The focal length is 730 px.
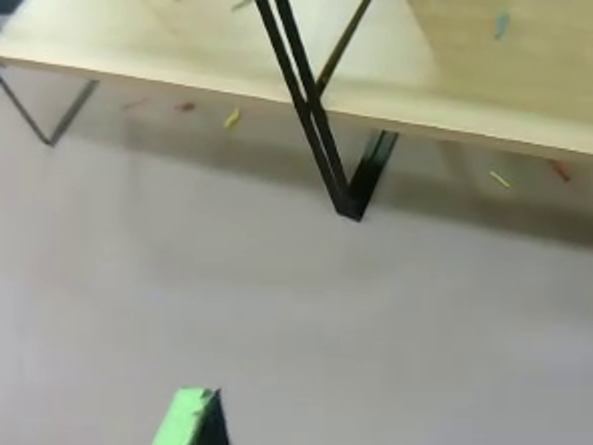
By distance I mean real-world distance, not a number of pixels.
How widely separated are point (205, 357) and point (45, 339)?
7.34 inches

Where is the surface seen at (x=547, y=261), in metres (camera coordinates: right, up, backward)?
(0.222, -0.036, -0.615)

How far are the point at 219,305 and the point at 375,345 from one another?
0.157 meters

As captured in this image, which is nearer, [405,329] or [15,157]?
[405,329]

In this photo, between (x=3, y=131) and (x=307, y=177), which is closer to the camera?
(x=307, y=177)

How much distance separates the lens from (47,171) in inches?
33.28

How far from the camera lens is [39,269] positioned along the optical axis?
0.769m

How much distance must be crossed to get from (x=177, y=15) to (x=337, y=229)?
0.852 ft

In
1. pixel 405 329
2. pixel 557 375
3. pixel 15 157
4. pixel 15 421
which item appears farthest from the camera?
pixel 15 157

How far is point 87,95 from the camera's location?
0.899 metres

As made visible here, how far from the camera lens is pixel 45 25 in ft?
2.429

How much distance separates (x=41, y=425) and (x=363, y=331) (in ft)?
1.086

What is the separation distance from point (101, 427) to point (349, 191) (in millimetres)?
322

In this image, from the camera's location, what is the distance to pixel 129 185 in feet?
2.613

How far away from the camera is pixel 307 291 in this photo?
668 millimetres

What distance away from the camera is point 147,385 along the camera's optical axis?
661 millimetres

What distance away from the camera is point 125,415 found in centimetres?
65.0

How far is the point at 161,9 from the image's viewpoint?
69.5 centimetres

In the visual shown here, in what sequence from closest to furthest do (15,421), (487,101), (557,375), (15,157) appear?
(487,101) → (557,375) → (15,421) → (15,157)

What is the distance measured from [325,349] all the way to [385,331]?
0.055 m

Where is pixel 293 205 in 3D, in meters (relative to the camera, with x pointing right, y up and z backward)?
(-0.003, 0.017, -0.722)

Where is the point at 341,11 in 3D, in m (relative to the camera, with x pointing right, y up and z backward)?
(0.036, 0.186, -0.622)

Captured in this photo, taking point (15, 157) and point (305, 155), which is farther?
point (15, 157)
